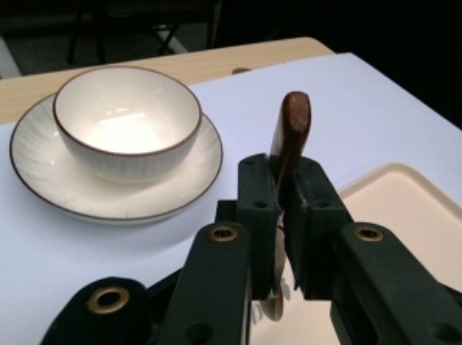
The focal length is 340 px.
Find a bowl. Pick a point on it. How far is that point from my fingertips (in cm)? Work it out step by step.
Where the fingertips would meet: at (284, 202), depth ≈ 11.2 cm
Bowl: at (126, 109), depth ≈ 31.6 cm
Ahead = object depth - fingertip depth = 31.6 - 11.2 = 20.4 cm
Right of the fingertips ≈ -12.8 cm
Down from the fingertips ≈ -7.6 cm
Distance = √(ahead² + right² + down²) = √(20.4² + (-12.8)² + (-7.6)²) = 25.3 cm
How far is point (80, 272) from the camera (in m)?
0.250
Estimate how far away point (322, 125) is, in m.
0.458
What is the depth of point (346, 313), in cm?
7.8
